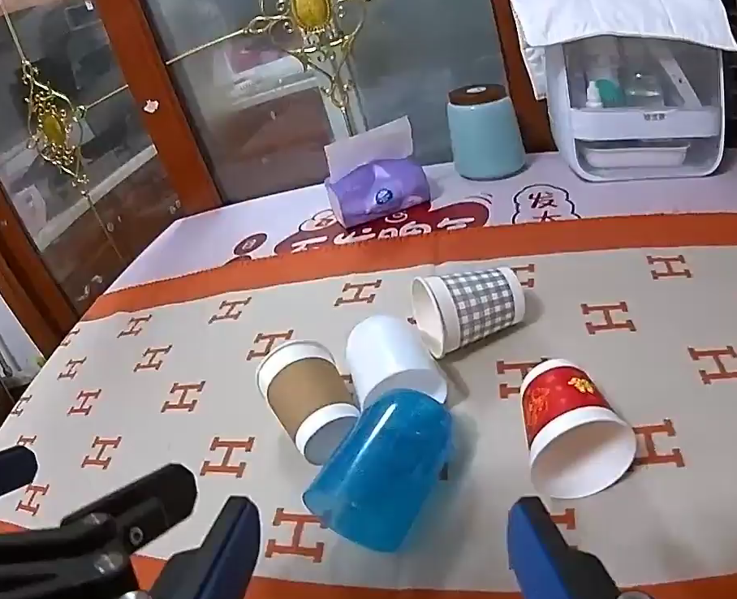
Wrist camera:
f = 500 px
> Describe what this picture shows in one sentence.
Several paper and plastic cups lie on a table covered with a beige and orange H-patterned cloth, with a tissue pack, a teal container and a clear-fronted storage box behind them and a gripper's jaws in the foreground.
> Camera distance of the grey checked cup at (471, 308)? Report lengths in cm. Tell me briefly.
Approximately 41.1 centimeters.
> Guess how far the red paper cup at (573, 426) is from the lens. Report lengths in cm. Tell me briefly.
About 26.5 centimeters from the camera.
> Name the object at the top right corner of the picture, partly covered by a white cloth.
A white storage box with a clear front
